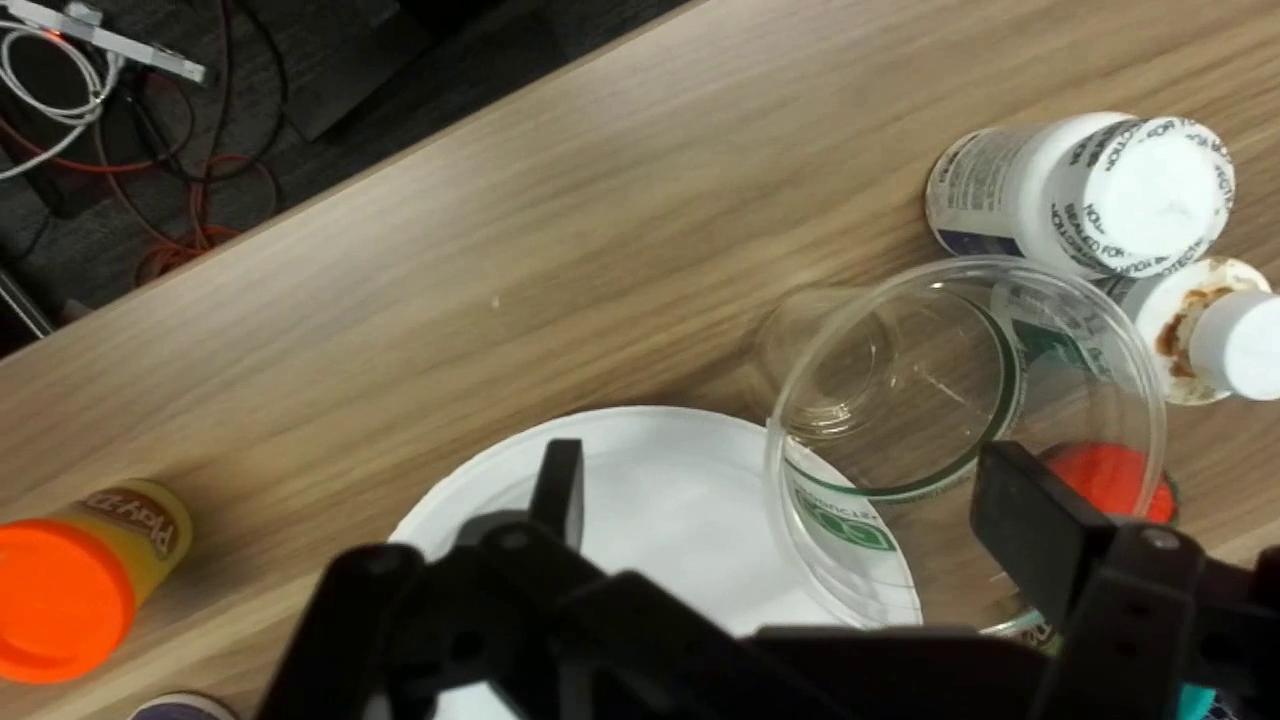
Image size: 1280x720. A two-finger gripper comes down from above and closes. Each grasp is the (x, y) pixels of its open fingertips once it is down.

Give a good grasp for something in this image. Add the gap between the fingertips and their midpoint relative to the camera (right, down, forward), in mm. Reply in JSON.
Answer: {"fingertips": [[747, 548], [883, 469]], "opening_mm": 59, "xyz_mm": [64, 55, 276]}

